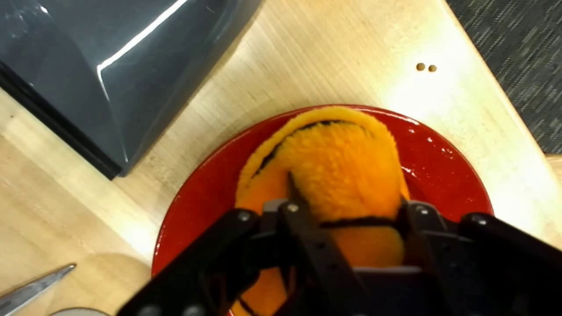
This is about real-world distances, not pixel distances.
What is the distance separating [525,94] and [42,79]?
1.62 meters

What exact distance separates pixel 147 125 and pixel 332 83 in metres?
0.13

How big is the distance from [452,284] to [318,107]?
155 millimetres

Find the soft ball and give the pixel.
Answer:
(342, 166)

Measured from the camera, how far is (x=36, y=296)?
24.0 centimetres

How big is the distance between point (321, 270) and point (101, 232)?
212 mm

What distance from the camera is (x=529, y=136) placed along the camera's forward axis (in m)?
0.26

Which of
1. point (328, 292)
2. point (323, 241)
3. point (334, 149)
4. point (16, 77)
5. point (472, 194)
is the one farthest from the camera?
point (472, 194)

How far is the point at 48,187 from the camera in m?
0.23

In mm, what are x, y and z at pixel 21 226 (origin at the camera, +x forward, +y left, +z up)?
(231, 186, -49)

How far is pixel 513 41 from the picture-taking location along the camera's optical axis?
1261 millimetres

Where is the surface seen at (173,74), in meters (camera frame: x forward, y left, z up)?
(0.208, 0.070, 0.054)

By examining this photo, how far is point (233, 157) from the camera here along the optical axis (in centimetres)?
20.7

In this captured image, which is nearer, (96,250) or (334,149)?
(334,149)

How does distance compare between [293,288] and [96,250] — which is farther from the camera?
[96,250]

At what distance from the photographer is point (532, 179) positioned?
0.27 metres

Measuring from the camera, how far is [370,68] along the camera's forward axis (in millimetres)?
231

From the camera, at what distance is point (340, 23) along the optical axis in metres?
0.22
